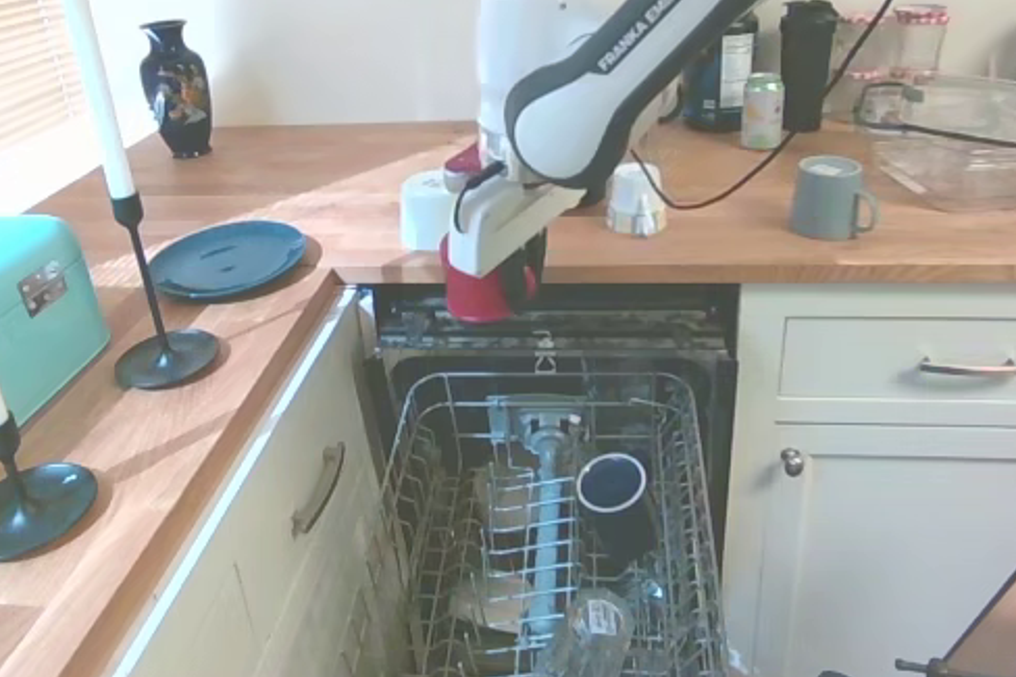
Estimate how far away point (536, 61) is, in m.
0.708
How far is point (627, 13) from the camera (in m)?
0.569
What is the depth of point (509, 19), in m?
0.695
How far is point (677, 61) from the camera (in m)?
0.567
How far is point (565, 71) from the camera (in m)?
0.605
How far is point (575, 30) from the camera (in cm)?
69.5
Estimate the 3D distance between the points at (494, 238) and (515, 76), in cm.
15.4
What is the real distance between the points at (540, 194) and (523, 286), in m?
0.108
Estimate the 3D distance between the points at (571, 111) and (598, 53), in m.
0.047
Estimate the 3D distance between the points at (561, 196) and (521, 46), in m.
0.198
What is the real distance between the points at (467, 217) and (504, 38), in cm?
16.3
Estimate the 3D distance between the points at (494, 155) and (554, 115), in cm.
16.3
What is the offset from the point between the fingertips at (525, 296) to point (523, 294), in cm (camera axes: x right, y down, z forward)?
-0.3, -0.4, -1.8
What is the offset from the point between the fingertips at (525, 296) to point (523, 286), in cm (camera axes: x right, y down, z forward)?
-0.4, -1.4, -2.8
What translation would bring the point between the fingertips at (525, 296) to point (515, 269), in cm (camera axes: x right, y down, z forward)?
-1.3, -3.2, -3.7
